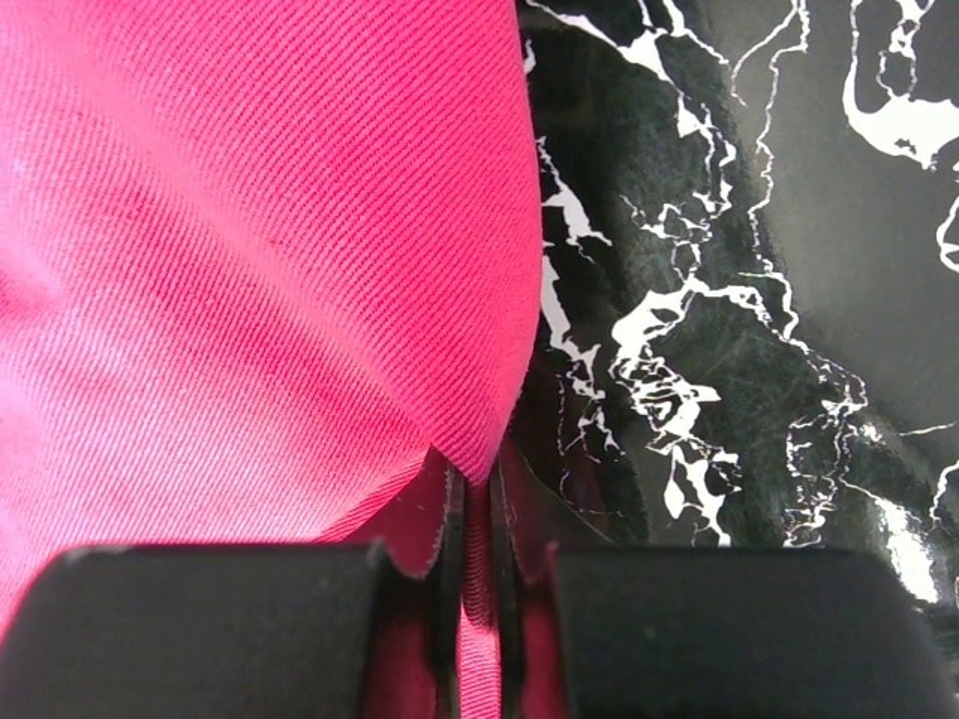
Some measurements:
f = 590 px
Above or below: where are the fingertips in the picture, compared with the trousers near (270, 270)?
below

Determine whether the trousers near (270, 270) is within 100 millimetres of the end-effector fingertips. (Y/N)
Y

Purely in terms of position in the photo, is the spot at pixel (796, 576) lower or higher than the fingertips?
lower

